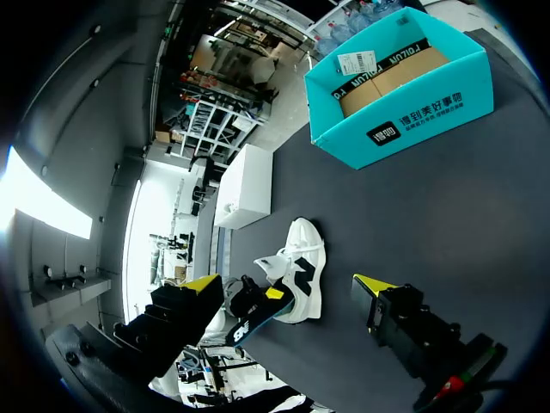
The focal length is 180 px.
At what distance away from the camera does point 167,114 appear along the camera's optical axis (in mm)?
2506

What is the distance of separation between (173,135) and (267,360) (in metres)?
4.85

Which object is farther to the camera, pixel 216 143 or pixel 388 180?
pixel 216 143

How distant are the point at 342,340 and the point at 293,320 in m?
0.13

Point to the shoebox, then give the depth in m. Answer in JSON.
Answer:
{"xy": [404, 95], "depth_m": 0.192}

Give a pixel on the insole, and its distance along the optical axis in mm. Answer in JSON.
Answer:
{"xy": [263, 314], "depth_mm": 361}

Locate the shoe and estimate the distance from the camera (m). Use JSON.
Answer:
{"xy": [302, 258], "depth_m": 0.443}

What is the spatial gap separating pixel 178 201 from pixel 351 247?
4.18 metres

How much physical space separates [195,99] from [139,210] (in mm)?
2941

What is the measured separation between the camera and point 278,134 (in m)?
2.65

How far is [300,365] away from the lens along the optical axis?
419mm

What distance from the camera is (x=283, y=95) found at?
290.3cm

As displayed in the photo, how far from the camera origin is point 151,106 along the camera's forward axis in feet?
9.27

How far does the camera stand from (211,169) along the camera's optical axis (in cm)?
348.4

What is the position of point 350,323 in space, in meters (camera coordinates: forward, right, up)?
(0.344, 0.145, -0.261)

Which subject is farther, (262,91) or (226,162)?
(226,162)

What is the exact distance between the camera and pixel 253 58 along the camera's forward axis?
344.9 cm

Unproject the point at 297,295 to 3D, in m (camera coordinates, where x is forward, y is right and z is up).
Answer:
(0.394, 0.023, -0.198)

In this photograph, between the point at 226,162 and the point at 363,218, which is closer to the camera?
the point at 363,218

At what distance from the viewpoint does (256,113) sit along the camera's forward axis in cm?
309.8
